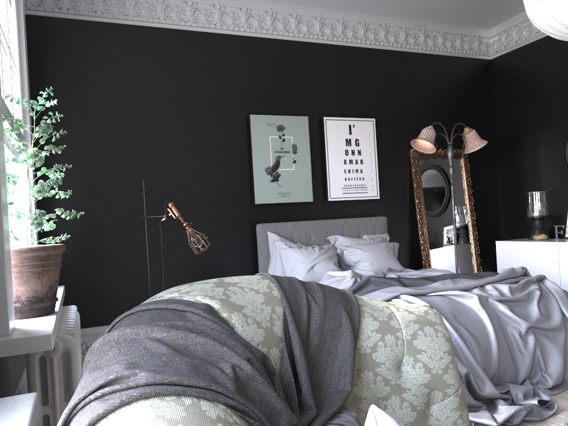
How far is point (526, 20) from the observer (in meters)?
6.60

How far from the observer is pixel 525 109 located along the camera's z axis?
6.77 meters

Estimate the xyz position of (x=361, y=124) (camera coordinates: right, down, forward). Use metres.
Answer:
(1.00, -1.27, 6.34)

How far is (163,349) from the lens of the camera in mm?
969

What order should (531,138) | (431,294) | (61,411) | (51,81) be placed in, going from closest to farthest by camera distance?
(61,411)
(431,294)
(51,81)
(531,138)

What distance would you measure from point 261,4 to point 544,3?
3.76 m

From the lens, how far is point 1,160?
2.02 metres

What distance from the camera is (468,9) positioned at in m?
6.37

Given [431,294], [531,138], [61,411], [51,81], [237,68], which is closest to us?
[61,411]

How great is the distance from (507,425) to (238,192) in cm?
370

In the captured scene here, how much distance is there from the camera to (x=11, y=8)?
3.33 m

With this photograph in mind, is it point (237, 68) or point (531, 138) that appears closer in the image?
point (237, 68)

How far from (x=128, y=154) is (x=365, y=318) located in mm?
4205

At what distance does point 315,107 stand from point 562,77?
3.16 m

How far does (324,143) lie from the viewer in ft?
20.1

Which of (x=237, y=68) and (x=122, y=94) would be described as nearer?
(x=122, y=94)

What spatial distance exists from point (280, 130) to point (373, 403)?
4643 millimetres

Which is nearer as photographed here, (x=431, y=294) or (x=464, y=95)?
(x=431, y=294)

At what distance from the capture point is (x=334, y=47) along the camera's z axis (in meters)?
6.27

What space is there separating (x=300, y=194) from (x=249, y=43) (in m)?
1.89

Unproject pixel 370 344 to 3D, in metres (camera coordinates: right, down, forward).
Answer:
(0.29, 0.41, 1.64)

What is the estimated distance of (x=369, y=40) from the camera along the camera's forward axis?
6415 millimetres

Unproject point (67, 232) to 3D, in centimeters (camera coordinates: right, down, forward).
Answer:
(-221, 10, 502)
